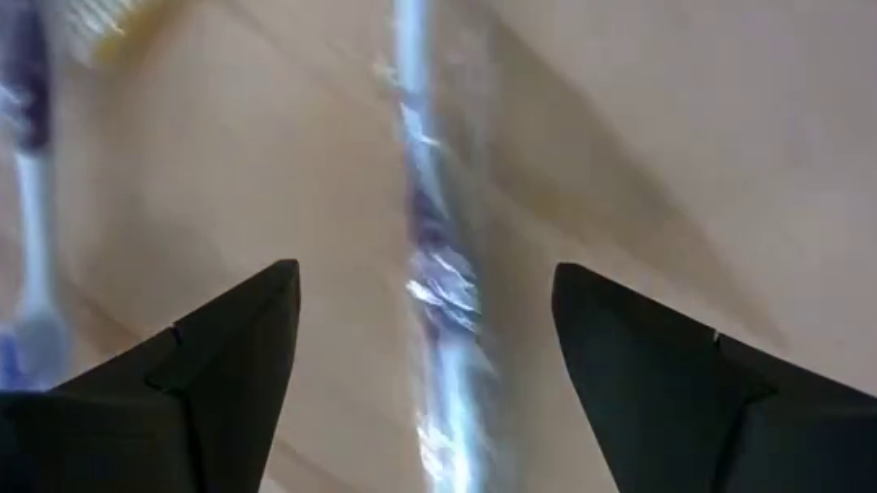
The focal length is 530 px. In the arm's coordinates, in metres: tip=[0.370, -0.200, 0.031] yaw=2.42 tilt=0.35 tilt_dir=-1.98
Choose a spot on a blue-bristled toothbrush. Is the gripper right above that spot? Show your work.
Blue-bristled toothbrush: at (31, 340)
Where the gripper would land: (432, 277)
Error right in the picture ≈ -0.102 m
Error up in the picture ≈ -0.016 m
Picture right, in the arm's axes = (cos(yaw), sin(yaw)) = (cos(2.42), sin(2.42)) = (-0.751, 0.661)
Picture up, in the arm's axes = (-sin(yaw), cos(yaw)) = (-0.661, -0.751)
Move = error right × picture right + error up × picture up = -0.102 × (-0.751, 0.661) + (-0.016) × (-0.661, -0.751) = (0.087, -0.055) m
Goal = tip + move = (0.370, -0.200) + (0.087, -0.055) = (0.457, -0.255) m
Distance to move = √(0.087² + (-0.055)²) = 0.103 m
Lined up (within 0.02 m)? 0.103 ≥ 0.02, so no
